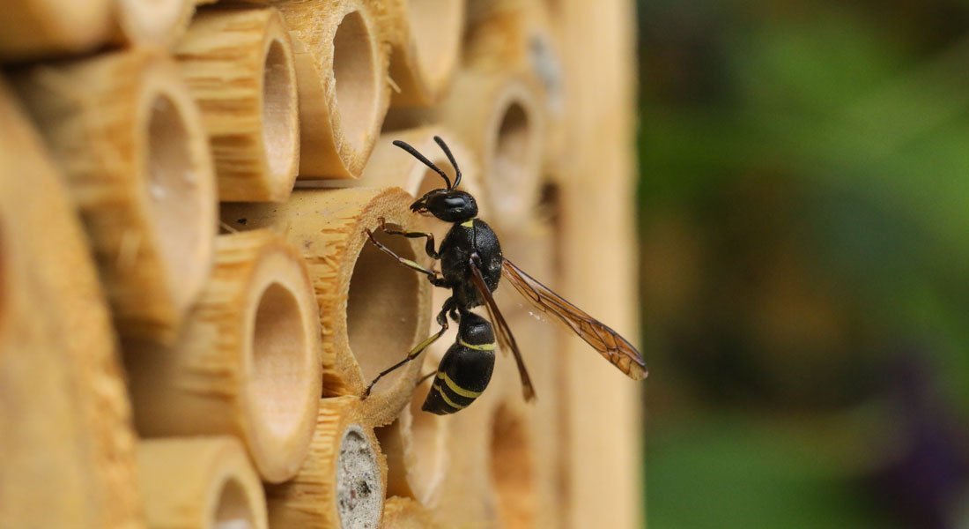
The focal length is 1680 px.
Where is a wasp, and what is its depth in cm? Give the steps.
Pixel: (474, 291)
Edge pixels: (395, 142), (534, 396)
Size in pixels = sqrt((534 - 395)**2 + (396 - 142)**2) = 290 px
Physical size ~ 1.5 cm
Distance = focal length * physical size / size in pixels = 1680 * 1.5 / 290 = 8.7 cm
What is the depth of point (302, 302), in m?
0.069
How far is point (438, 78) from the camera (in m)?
0.090
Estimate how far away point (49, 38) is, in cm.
5.9
